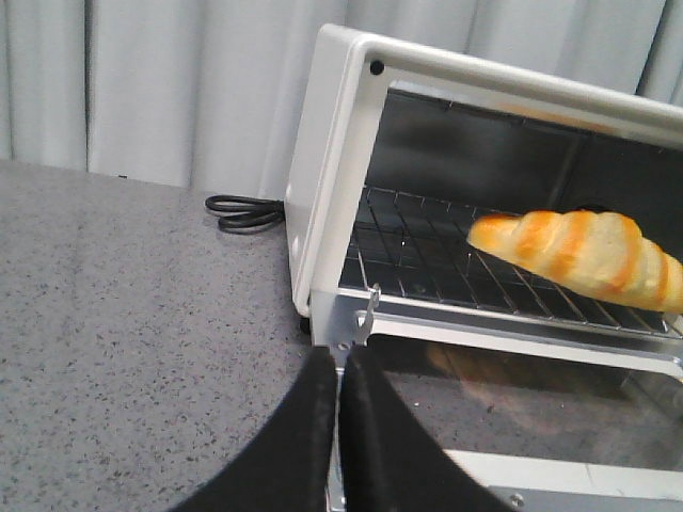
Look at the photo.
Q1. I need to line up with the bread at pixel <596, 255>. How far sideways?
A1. right: 16.4 cm

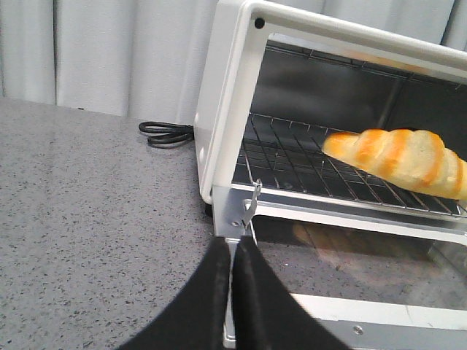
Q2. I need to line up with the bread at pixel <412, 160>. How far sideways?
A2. right: 16.4 cm

